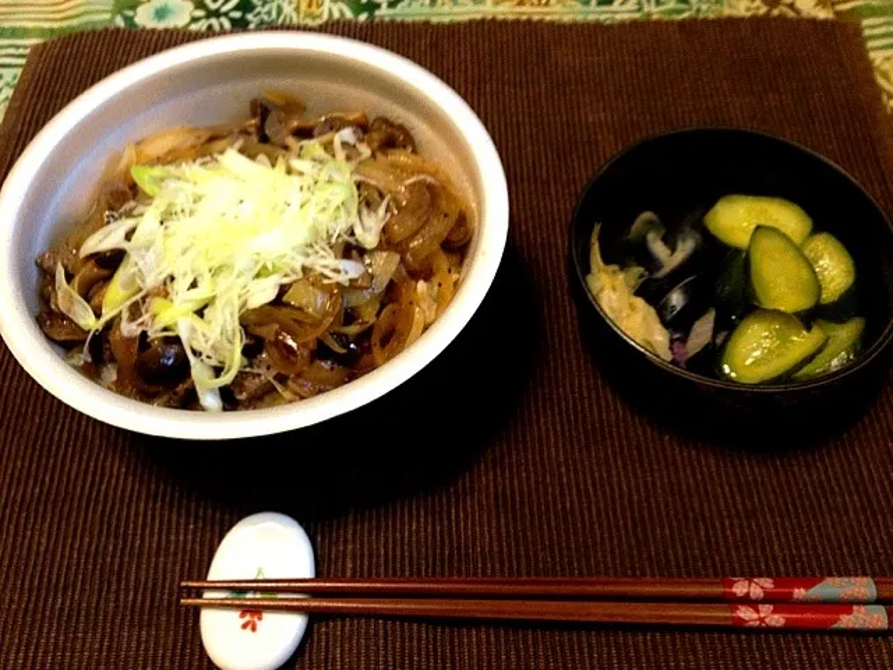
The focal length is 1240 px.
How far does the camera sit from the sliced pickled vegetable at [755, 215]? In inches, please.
About 17.6 inches
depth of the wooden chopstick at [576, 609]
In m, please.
About 0.384 metres
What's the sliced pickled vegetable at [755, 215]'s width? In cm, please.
About 1.9 centimetres
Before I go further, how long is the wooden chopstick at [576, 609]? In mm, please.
About 218 millimetres
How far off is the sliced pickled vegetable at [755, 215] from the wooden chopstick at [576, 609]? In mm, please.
About 159 millimetres
